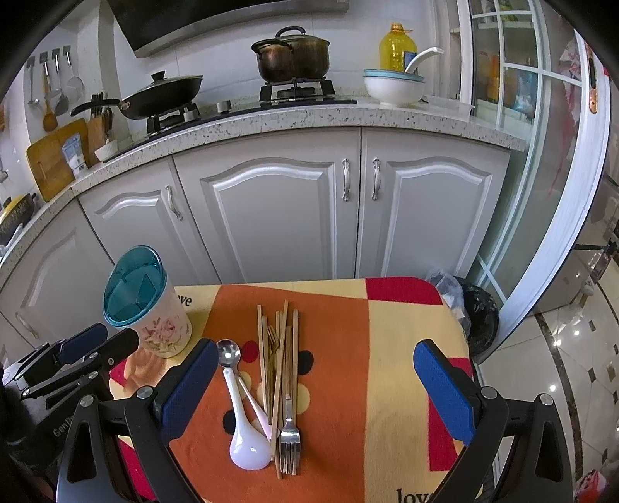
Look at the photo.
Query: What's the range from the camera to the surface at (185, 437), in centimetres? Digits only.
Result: 23.1
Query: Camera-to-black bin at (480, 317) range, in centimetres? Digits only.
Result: 62.6
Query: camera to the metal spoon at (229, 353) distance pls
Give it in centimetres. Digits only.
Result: 30.8
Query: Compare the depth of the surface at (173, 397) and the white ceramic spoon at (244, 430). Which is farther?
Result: white ceramic spoon at (244, 430)
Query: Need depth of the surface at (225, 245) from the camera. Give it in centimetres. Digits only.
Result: 66.0
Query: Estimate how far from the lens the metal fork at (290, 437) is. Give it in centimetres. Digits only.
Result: 23.0
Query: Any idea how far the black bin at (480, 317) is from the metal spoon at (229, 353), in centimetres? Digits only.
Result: 73.6
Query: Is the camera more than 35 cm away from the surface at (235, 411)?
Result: no
